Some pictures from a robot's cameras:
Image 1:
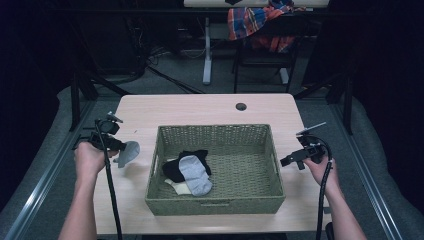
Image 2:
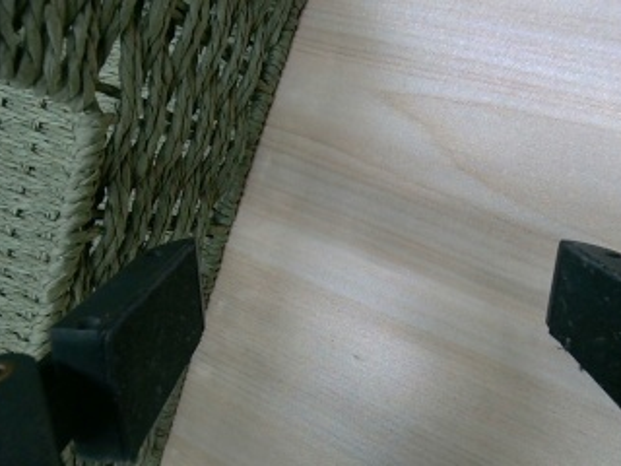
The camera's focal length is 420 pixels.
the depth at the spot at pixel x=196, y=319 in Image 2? 9 cm.
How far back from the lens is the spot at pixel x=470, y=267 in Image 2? 14 cm.
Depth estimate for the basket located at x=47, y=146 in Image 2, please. 20 cm.
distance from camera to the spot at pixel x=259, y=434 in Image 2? 17 cm.
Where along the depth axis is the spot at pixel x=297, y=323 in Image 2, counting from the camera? 16 cm.
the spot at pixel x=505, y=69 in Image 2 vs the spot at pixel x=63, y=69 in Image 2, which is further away The spot at pixel x=505, y=69 in Image 2.
